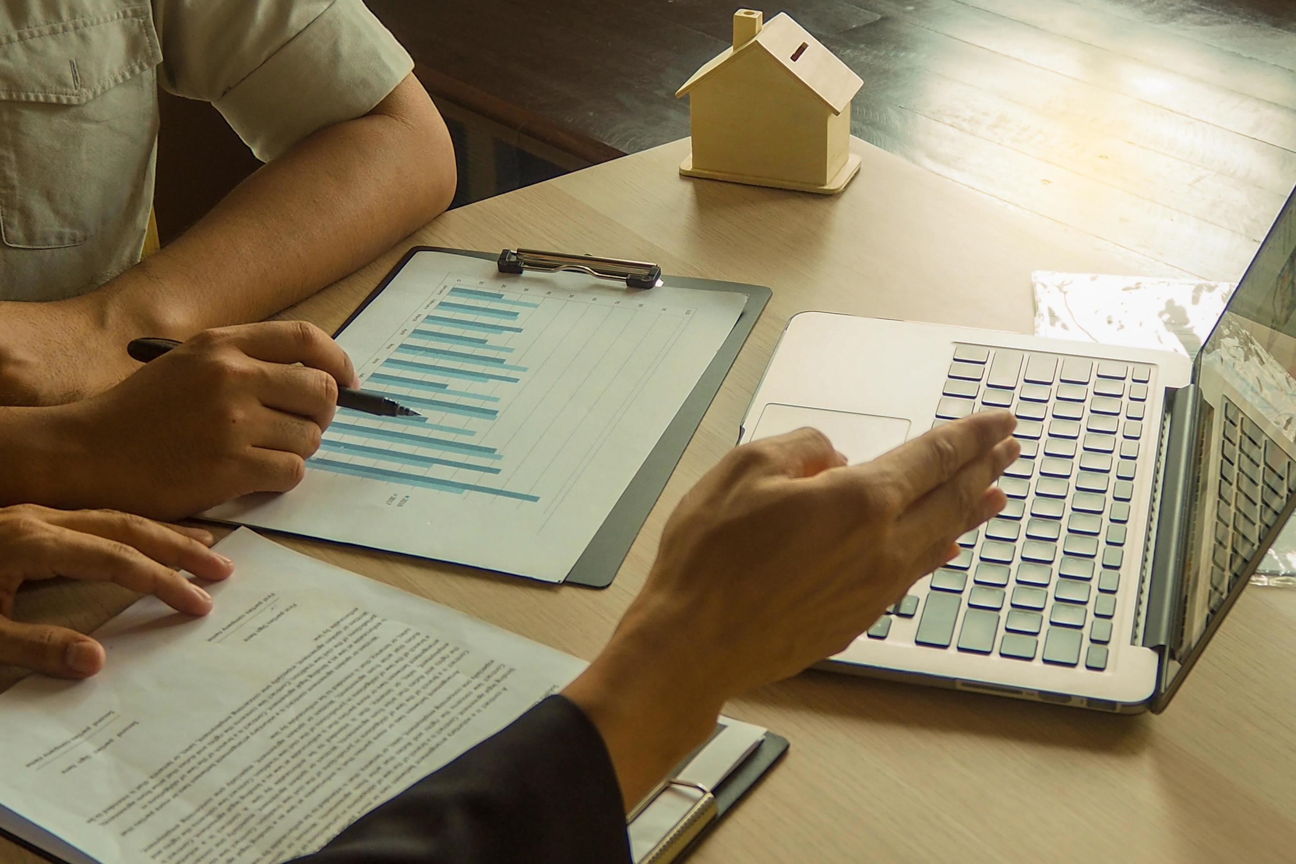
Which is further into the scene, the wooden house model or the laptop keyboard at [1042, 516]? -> The wooden house model lies farther out.
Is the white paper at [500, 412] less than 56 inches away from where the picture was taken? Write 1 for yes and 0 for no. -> 1
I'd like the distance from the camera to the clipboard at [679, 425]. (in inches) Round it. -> Around 37 inches.
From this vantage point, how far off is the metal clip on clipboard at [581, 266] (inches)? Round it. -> 43 inches or so.
